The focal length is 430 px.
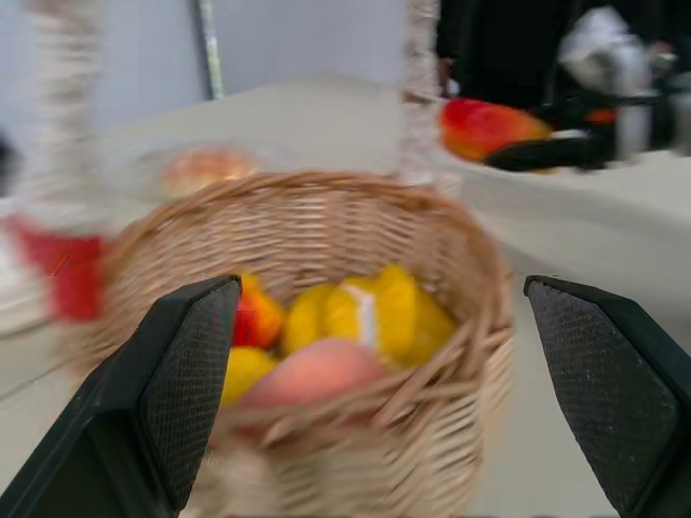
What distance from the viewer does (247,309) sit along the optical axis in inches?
9.48

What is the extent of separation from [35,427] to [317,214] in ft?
0.672

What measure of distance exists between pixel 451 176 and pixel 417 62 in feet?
0.228

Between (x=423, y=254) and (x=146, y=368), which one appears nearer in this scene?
(x=146, y=368)

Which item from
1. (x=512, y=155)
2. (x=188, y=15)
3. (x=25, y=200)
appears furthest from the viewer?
(x=188, y=15)

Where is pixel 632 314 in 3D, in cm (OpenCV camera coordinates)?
(4.8, 0.9, 7.0)

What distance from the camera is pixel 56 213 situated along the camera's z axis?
11.3 centimetres

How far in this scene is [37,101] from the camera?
104mm

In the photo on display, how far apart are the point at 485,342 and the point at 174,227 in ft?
0.612

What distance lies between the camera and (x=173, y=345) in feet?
0.220

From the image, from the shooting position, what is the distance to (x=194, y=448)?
74mm

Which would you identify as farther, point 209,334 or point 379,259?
point 379,259

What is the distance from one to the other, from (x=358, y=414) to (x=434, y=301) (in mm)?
130

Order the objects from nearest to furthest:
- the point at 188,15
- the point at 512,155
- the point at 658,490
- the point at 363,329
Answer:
1. the point at 658,490
2. the point at 363,329
3. the point at 512,155
4. the point at 188,15

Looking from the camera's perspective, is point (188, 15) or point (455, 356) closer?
point (455, 356)

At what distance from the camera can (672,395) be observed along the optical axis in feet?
0.198

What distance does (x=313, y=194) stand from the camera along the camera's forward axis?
0.279 meters

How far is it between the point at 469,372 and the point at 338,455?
0.049 metres

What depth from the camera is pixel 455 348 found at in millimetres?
137

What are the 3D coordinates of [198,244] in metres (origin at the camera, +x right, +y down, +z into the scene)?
(-0.092, -0.010, 0.264)

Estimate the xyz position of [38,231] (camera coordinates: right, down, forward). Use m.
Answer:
(-0.085, -0.008, 0.116)

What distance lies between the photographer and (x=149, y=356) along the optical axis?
2.53 inches
